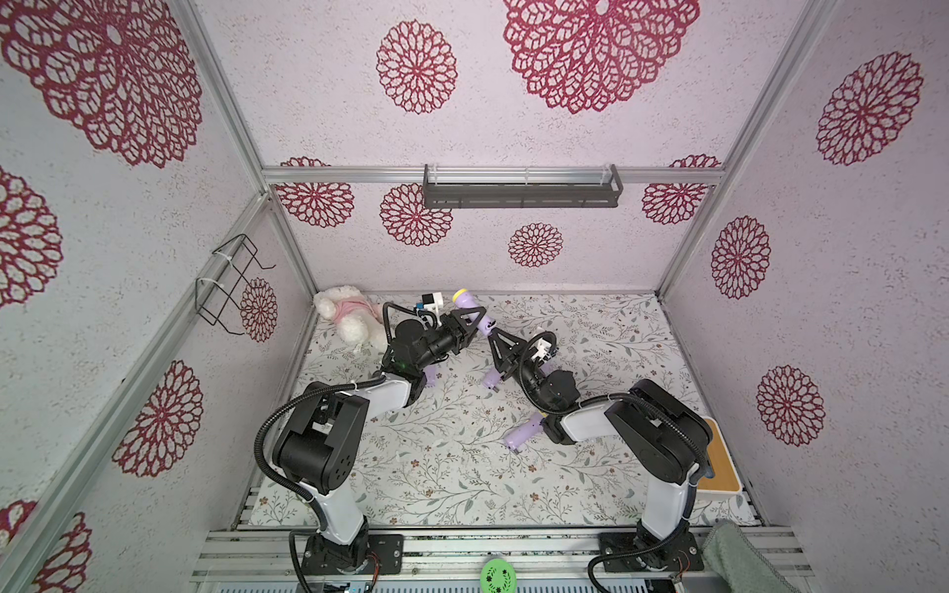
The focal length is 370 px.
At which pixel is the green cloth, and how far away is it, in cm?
(744, 569), 71.3 cm
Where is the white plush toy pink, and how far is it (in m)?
(360, 320), 0.933 m
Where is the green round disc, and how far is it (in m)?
(497, 575), 0.692 m
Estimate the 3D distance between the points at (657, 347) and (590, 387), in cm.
26.4
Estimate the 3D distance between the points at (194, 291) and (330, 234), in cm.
45.4
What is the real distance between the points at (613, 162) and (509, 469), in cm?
80.3
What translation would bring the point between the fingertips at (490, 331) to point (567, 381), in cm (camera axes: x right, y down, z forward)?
14.1, 9.5, -11.9
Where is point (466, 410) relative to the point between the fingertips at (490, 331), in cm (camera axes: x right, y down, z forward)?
-5.7, 20.9, 13.9
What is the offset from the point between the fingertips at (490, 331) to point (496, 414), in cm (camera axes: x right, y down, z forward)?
2.2, 21.8, 13.7
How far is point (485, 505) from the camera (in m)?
0.819
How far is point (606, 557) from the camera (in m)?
0.747
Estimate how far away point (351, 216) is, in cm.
105.6
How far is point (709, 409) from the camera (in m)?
1.020
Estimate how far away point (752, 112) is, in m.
0.836
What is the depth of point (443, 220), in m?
1.071
